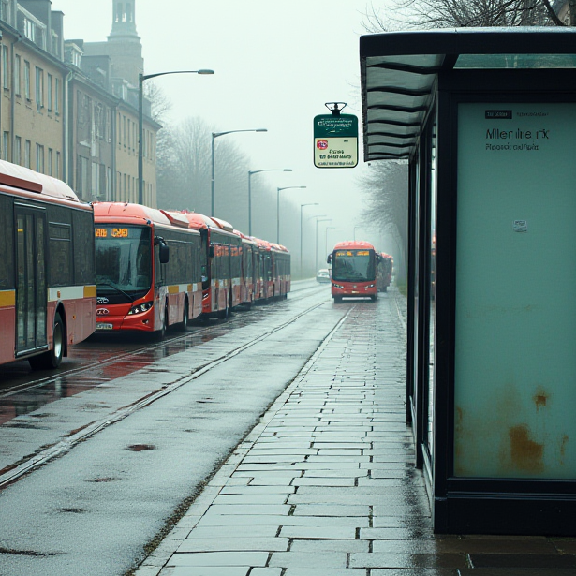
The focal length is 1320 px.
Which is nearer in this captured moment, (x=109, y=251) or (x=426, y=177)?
(x=426, y=177)

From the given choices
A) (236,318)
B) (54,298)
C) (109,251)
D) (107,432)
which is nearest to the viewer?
(107,432)

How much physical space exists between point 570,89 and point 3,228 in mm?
11254

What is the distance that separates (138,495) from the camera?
8.97 metres

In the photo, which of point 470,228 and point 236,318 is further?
point 236,318

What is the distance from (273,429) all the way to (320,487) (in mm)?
3530

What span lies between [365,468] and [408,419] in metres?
2.74

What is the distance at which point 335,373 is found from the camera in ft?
64.3

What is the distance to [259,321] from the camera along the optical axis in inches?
1596

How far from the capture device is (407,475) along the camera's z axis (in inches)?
373

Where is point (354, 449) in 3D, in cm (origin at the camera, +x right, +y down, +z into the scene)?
(55, 133, 1095)

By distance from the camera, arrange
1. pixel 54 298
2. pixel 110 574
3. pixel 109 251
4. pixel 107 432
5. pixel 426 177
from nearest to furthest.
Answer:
pixel 110 574
pixel 426 177
pixel 107 432
pixel 54 298
pixel 109 251

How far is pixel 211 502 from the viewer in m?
8.37

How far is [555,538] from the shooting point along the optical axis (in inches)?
285

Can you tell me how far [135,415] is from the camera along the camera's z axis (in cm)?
1399

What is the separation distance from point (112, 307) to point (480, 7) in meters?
9.96

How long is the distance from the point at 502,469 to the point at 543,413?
0.39 metres

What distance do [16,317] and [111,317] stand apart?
32.5 feet

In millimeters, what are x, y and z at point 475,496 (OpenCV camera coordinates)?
(1019, 1137, 7248)

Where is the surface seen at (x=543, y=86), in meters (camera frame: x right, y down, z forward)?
(1.36, -1.07, 7.08)

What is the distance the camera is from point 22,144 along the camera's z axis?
6134 cm

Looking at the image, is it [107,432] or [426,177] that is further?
[107,432]

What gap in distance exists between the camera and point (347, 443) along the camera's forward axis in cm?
1132
